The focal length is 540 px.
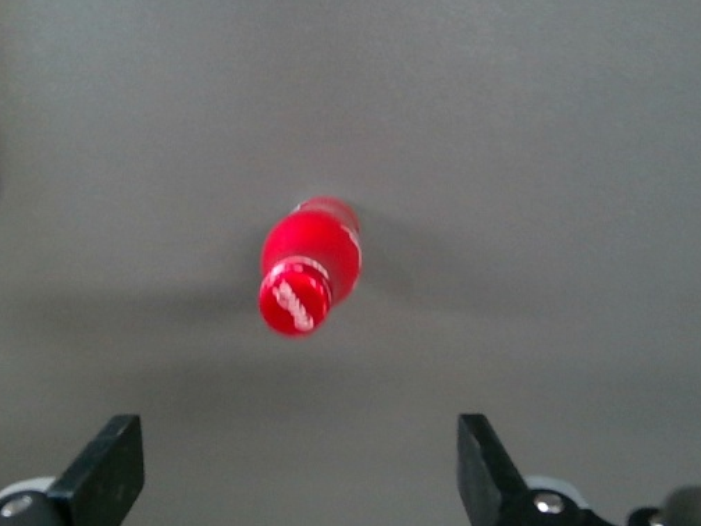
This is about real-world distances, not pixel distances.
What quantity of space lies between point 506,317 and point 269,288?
9.30 inches

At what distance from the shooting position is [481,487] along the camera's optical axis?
0.11 m

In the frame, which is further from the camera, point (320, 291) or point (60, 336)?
point (60, 336)

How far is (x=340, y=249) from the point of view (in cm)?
24.3

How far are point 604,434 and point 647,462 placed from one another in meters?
0.04

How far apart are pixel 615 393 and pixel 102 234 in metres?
0.39

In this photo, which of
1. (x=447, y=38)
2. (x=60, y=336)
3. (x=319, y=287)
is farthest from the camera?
(x=60, y=336)

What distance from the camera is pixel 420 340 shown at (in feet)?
1.28

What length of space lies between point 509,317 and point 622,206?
0.11 metres

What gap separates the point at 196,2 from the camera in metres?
0.34

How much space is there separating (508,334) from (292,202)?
0.18 m

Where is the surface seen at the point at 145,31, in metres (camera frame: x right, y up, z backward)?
(-0.139, 0.157, -0.349)

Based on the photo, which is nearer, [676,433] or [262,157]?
[262,157]

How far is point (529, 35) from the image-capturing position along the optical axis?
348 mm

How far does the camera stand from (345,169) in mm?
366

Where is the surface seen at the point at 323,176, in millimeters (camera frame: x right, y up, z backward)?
(-19, 60, -367)

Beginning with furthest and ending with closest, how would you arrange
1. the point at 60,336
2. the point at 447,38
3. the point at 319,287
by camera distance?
the point at 60,336 → the point at 447,38 → the point at 319,287

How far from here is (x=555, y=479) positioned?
0.41 m

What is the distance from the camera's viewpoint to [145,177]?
36.8 centimetres

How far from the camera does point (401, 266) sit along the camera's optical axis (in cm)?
37.9

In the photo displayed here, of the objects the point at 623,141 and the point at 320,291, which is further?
the point at 623,141

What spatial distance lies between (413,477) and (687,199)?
276mm

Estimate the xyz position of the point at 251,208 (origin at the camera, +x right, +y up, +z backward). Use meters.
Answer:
(-0.070, 0.039, -0.372)
